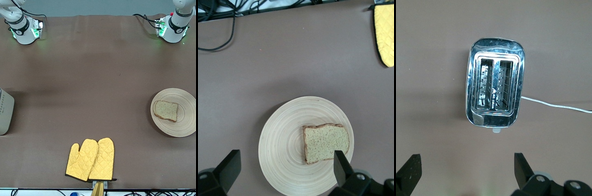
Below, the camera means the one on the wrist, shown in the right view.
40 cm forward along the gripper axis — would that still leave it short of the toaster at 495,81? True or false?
false
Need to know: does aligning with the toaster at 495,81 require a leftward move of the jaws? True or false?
false
